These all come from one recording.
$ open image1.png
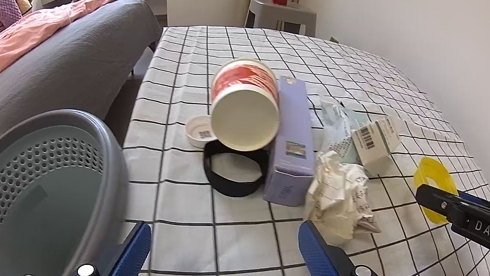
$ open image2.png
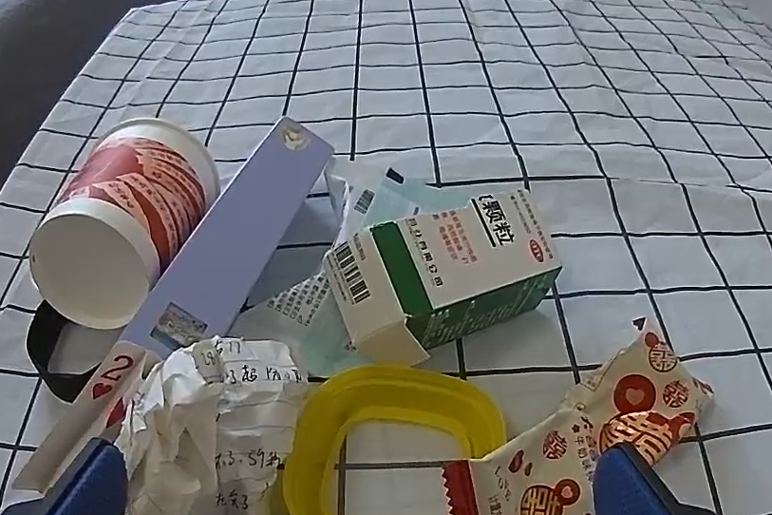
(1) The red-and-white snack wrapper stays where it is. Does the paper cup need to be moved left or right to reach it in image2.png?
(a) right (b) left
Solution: a
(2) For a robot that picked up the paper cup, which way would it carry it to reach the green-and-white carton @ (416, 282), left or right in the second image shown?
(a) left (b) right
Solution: b
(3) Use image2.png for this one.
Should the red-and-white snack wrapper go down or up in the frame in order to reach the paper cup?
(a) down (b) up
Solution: b
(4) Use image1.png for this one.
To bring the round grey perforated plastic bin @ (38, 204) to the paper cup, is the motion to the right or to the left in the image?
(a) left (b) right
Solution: b
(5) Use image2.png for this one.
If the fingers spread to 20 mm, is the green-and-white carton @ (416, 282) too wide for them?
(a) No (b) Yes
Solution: b
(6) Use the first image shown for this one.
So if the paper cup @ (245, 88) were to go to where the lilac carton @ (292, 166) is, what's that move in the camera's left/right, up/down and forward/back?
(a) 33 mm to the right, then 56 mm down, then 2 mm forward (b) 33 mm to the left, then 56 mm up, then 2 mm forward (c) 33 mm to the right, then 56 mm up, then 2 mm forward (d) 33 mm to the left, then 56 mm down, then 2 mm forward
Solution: a
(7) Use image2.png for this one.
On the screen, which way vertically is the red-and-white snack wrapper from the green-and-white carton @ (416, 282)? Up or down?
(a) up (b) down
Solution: b
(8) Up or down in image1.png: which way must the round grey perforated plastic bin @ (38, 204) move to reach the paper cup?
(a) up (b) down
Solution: a
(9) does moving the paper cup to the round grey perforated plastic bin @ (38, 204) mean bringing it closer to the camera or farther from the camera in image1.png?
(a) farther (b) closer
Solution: a
